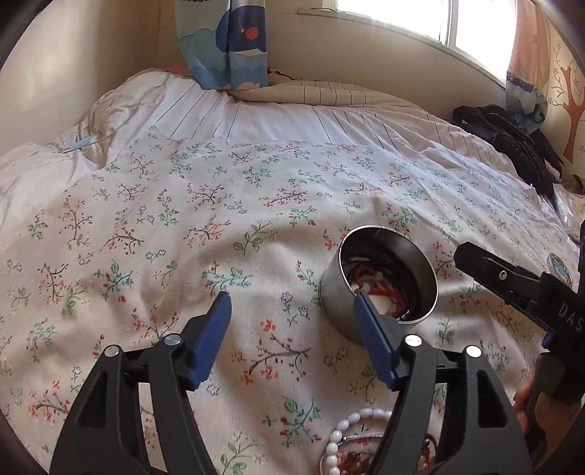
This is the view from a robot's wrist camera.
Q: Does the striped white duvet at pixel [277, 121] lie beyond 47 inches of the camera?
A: No
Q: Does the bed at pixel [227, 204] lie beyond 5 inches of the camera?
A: Yes
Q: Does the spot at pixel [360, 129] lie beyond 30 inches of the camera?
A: No
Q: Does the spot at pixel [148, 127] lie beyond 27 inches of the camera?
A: No
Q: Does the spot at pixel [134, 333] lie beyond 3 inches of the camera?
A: Yes
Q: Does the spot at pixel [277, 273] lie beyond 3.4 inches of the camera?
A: Yes
